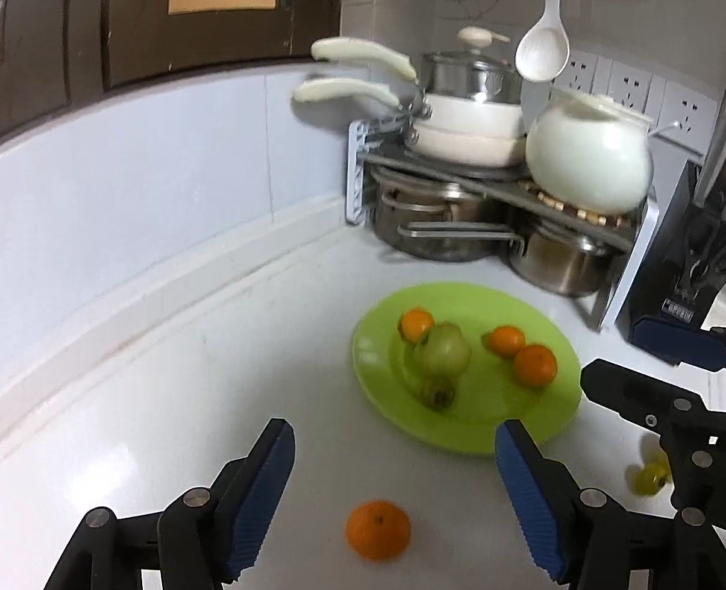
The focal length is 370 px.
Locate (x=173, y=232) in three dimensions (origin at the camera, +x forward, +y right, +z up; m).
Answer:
(0.375, -0.213, 0.074)

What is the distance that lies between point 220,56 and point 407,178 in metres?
0.292

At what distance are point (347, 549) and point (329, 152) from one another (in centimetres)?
48.2

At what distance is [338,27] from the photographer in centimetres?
47.5

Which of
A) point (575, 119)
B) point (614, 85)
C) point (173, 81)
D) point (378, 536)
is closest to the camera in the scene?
point (378, 536)

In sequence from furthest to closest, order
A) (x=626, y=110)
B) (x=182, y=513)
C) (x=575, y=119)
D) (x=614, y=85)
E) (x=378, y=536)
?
(x=614, y=85)
(x=575, y=119)
(x=626, y=110)
(x=378, y=536)
(x=182, y=513)

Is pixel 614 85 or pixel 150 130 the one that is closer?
pixel 150 130

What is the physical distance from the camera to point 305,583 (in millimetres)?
182

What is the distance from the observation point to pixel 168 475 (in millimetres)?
239

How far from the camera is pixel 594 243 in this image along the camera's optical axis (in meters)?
0.382

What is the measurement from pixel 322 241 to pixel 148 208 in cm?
26.1

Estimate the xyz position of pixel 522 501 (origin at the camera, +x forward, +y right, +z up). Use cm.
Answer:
(8.0, 4.1, -5.4)

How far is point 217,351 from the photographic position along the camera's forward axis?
1.161 ft

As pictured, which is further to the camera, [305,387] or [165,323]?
[165,323]

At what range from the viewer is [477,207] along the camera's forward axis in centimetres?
44.5

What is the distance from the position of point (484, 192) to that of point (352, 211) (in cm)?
21.5

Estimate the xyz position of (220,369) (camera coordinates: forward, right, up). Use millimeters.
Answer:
(333, -138, -69)

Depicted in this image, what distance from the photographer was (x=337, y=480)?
246 millimetres

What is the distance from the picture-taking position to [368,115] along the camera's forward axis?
521 mm

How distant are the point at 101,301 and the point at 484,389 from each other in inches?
15.72

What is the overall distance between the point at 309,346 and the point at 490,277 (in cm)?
25.9

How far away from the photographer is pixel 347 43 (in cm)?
35.0

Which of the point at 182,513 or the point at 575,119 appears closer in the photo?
the point at 182,513
